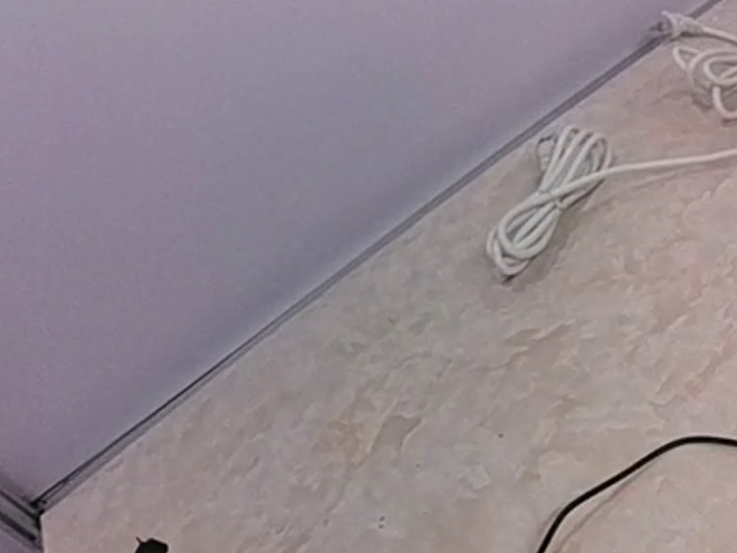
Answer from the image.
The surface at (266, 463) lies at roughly 19.5 in from the camera.
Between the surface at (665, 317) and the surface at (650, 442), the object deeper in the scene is the surface at (665, 317).
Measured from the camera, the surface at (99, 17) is 18.7 in away.
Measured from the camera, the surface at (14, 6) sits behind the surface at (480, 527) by 2.7 in.
